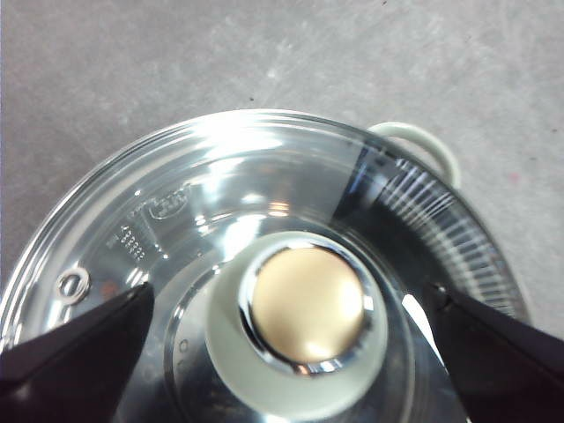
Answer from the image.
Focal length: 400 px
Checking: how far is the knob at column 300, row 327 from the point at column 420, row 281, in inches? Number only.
5.5

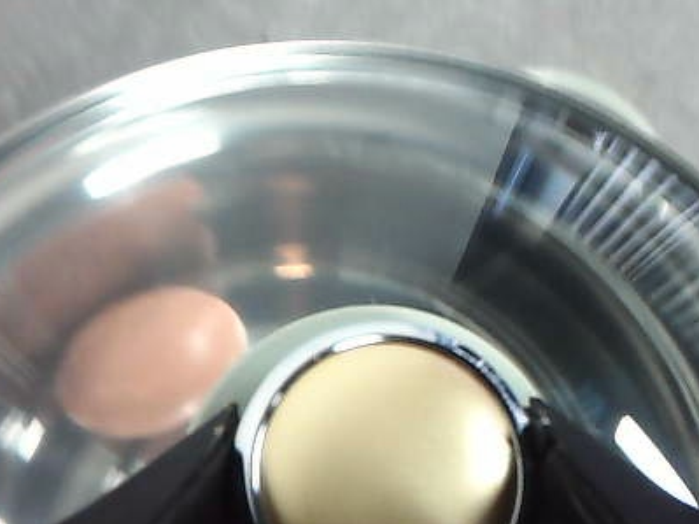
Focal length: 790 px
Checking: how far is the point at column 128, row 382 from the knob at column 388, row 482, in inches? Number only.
6.2

